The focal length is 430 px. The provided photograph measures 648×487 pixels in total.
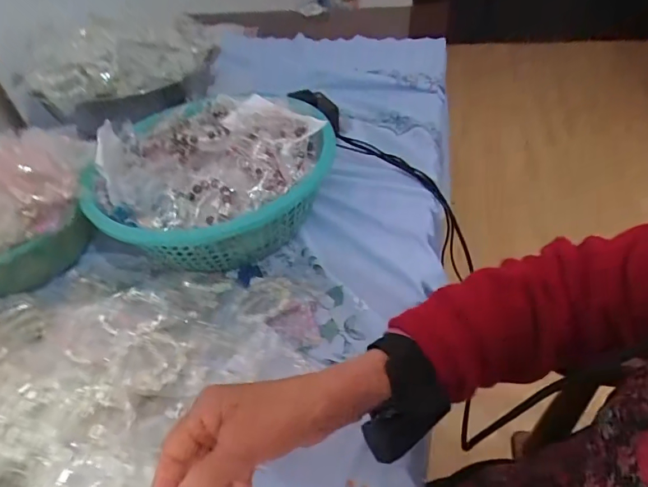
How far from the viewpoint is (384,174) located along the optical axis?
61.0 centimetres

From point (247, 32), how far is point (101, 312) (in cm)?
97.4

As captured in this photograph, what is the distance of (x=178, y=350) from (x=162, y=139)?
0.258 meters

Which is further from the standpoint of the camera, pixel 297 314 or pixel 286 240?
pixel 286 240

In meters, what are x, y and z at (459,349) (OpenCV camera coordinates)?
(0.100, 0.078, 0.314)

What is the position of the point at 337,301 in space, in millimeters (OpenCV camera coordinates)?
(14, 62, 459)

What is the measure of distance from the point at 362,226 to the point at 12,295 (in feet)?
1.408

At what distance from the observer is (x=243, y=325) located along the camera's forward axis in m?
0.436

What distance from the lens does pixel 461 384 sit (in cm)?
31.0

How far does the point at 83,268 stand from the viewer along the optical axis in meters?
0.569

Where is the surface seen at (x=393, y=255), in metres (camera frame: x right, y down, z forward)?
(0.082, 0.014, 0.507)

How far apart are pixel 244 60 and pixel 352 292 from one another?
2.454 ft

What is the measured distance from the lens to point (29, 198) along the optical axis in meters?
0.437

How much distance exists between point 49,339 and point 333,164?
40.8cm

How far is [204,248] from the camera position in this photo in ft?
1.473

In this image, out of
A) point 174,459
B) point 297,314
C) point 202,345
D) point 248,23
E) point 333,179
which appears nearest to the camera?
point 174,459

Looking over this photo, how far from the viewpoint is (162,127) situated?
1.697 feet

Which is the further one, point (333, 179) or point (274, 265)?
point (333, 179)

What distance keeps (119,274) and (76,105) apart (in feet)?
0.920

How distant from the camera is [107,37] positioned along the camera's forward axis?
0.671 meters

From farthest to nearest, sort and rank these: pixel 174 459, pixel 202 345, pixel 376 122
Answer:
1. pixel 376 122
2. pixel 202 345
3. pixel 174 459

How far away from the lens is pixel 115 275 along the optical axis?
0.545 meters

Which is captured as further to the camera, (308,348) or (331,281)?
(331,281)
